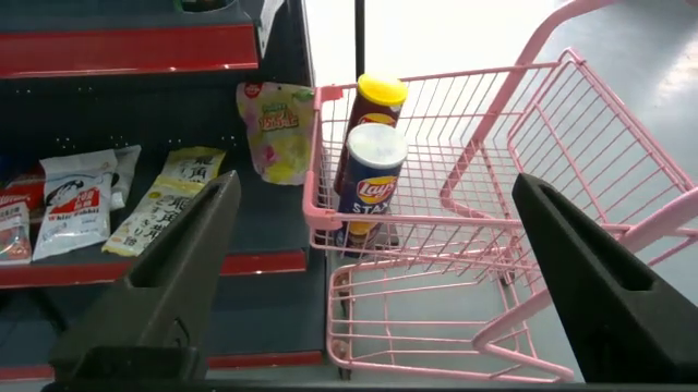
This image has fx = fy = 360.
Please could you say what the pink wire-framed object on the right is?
A shopping cart
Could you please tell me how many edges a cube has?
A cube has twelve edges.
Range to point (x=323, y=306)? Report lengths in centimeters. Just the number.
100.5
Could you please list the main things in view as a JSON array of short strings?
["shopping cart", "chip canisters", "snack bags", "store shelves", "gripper jaws", "floor"]
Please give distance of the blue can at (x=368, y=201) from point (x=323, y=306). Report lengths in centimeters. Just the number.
65.4
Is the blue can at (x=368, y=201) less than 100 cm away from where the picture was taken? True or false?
True
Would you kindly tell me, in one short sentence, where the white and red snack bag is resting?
It is on a dark shelf, next to a yellowish snack bag.
